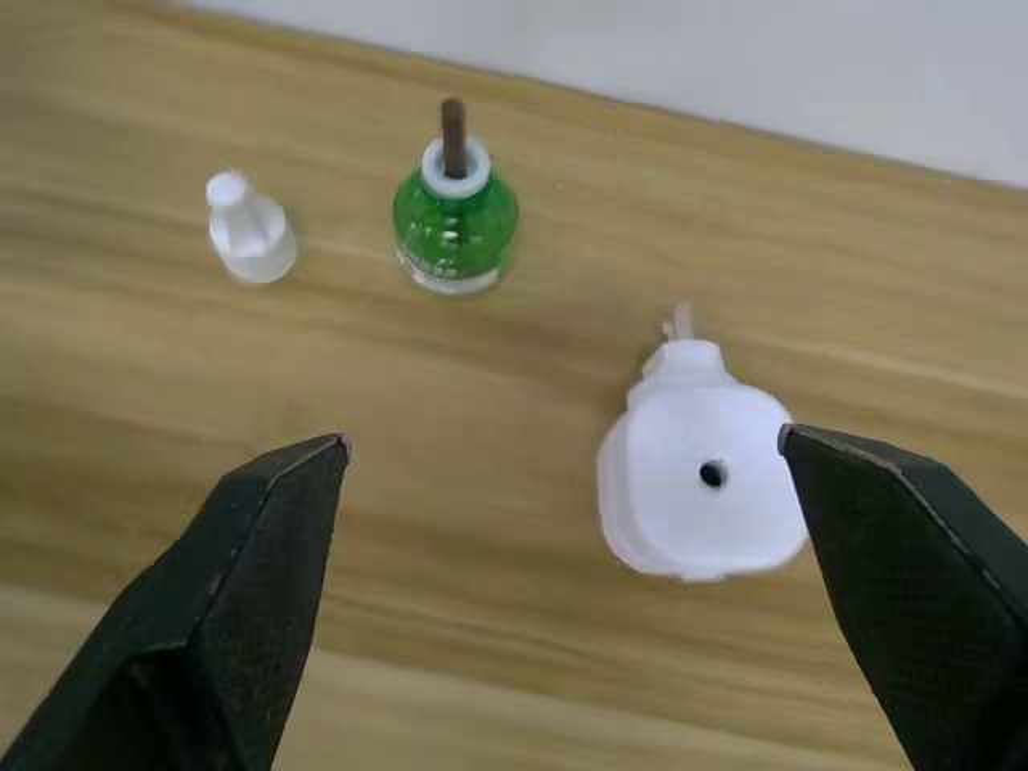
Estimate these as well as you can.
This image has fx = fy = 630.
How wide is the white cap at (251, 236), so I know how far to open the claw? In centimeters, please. Approx. 2.5 centimeters
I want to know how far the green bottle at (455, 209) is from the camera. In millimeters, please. Approx. 199 millimeters
